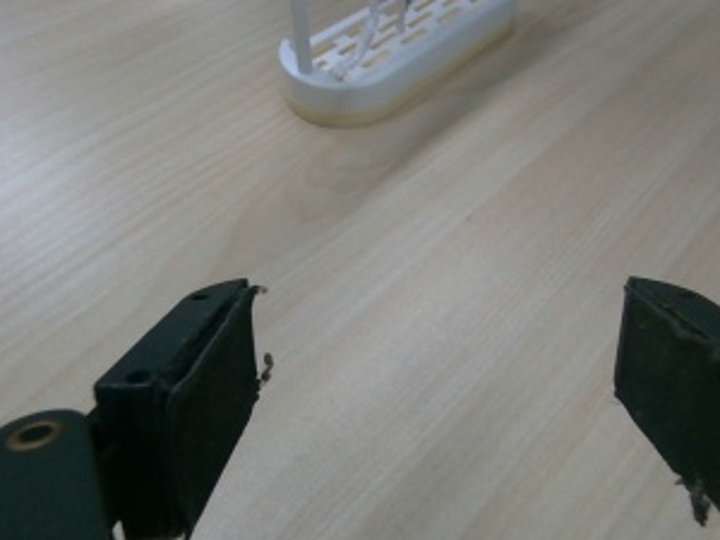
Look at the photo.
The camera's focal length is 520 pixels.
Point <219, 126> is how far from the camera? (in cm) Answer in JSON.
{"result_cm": 27.6}
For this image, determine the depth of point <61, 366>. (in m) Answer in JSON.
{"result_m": 0.201}
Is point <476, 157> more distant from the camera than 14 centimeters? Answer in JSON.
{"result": true}
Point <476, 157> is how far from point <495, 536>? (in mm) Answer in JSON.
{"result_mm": 170}
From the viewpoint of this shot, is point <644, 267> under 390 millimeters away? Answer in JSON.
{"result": true}
